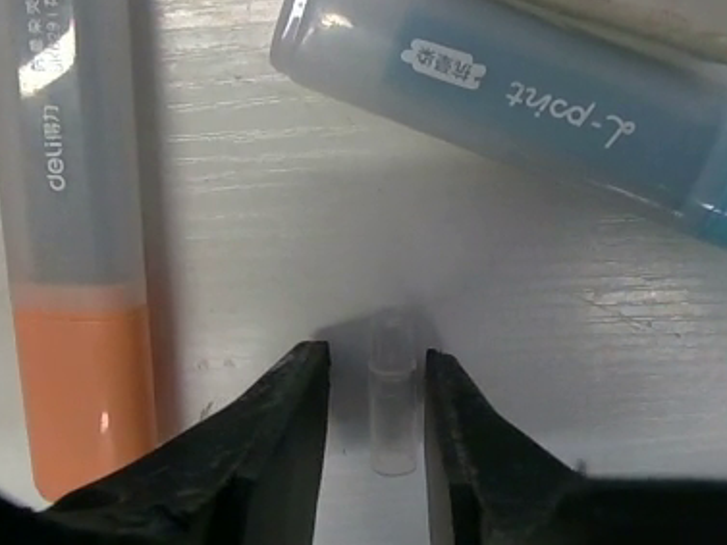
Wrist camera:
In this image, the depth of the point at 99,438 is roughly 5in.
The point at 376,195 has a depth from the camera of 6in.
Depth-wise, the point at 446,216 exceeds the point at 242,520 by 2in.
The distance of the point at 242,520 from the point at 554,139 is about 3in.
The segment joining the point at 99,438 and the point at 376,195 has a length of 3in.
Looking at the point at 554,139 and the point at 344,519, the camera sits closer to the point at 554,139.
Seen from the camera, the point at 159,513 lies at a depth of 3in.
